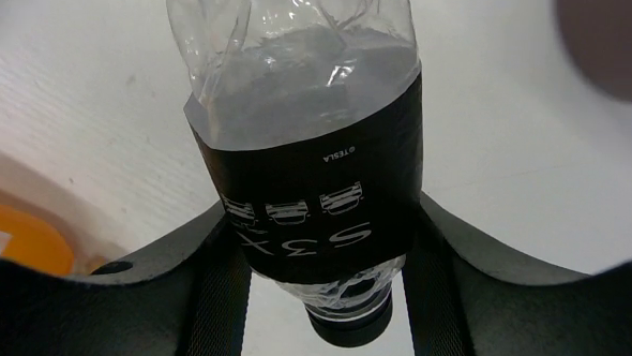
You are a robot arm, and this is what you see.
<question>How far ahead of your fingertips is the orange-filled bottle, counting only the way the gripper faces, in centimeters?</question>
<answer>1.5 centimeters</answer>
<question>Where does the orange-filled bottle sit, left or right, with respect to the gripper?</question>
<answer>left</answer>
